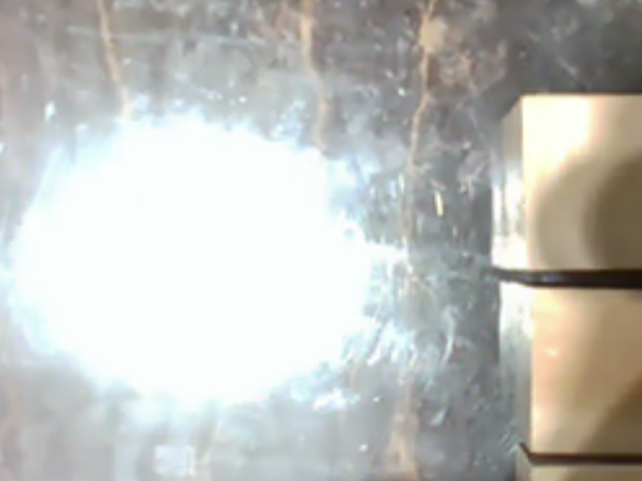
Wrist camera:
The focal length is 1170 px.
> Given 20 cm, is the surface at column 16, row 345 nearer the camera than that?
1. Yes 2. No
2
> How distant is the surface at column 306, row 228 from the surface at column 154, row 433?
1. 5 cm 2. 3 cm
1
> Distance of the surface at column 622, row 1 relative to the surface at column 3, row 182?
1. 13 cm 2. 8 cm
1
